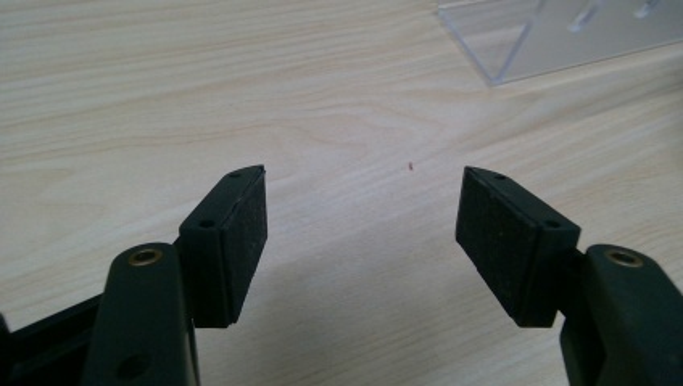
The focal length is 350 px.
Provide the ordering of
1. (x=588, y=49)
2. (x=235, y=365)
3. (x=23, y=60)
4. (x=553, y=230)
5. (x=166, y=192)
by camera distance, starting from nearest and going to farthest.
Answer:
(x=553, y=230) → (x=235, y=365) → (x=166, y=192) → (x=23, y=60) → (x=588, y=49)

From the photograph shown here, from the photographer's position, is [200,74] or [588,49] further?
[588,49]

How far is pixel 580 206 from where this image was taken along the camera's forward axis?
0.150 metres

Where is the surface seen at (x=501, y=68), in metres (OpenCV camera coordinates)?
(0.086, -0.067, 0.187)

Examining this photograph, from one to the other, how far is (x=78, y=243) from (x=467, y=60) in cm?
19.9

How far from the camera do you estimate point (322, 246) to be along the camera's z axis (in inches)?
5.27

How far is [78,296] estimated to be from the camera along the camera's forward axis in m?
0.119

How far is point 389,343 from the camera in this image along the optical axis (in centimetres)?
11.9

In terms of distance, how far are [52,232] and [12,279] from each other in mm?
19

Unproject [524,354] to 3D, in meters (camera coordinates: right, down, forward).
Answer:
(0.063, 0.056, 0.120)

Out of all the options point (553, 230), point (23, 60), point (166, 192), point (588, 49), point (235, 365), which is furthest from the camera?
point (588, 49)

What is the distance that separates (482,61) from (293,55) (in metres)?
0.101

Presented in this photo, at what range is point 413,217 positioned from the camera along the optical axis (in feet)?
0.466

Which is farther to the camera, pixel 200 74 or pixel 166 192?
pixel 200 74

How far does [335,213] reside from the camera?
0.461 feet

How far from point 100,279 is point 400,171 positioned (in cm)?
12.1

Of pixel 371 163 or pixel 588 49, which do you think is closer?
pixel 371 163

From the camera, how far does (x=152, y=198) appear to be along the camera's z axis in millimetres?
138

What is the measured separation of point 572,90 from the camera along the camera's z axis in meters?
0.184

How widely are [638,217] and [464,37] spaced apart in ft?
0.408

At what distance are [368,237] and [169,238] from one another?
0.246ft

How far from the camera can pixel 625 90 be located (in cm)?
18.6

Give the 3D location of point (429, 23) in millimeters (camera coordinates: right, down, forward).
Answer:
(51, -99, 202)
